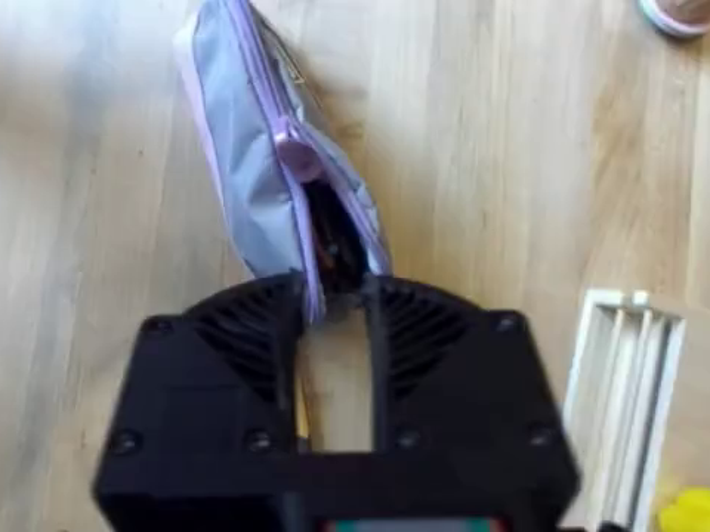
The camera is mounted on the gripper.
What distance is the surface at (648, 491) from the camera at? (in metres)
0.376 m.
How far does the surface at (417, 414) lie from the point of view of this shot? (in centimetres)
12.0 cm.
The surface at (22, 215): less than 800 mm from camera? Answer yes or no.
Yes.
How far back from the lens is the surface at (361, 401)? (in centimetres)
39.3 cm.
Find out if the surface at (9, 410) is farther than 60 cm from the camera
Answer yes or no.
No.
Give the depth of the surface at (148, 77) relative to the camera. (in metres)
0.374 m.
